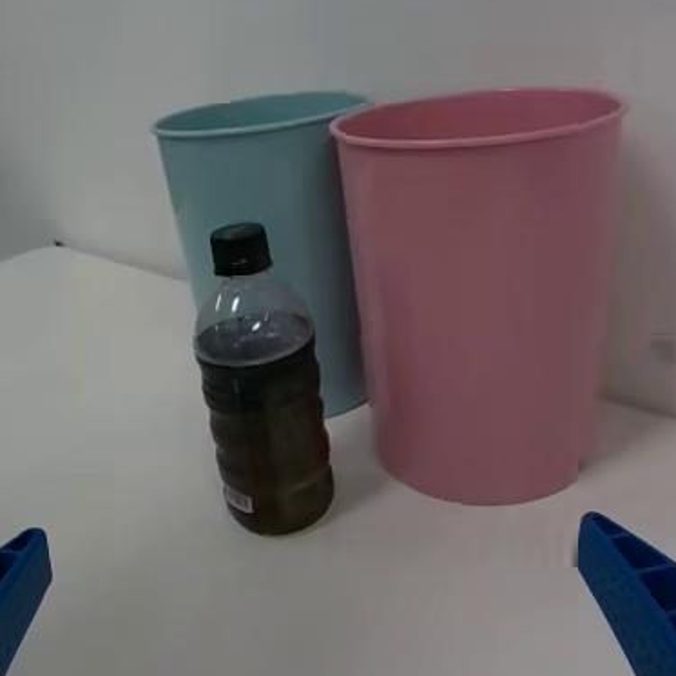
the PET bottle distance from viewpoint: 0.387 meters
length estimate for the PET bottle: 0.185 meters
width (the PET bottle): 0.068 meters
